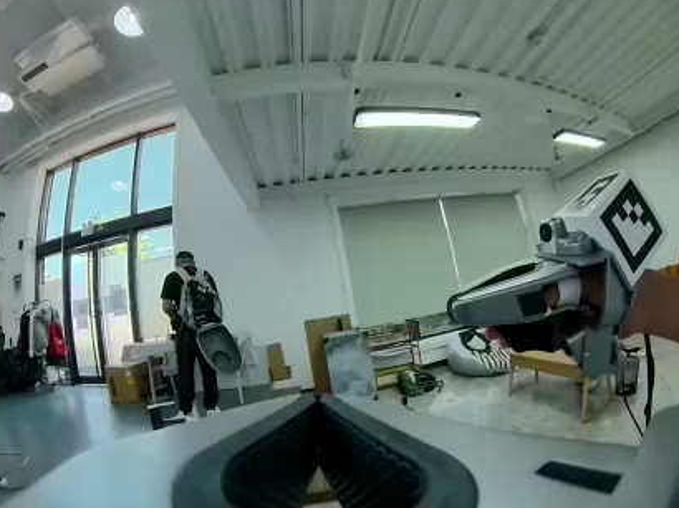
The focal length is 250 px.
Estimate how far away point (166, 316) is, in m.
3.378
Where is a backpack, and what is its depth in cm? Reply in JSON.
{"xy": [199, 301], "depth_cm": 193.1}
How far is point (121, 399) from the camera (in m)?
2.407
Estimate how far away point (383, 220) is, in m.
3.612
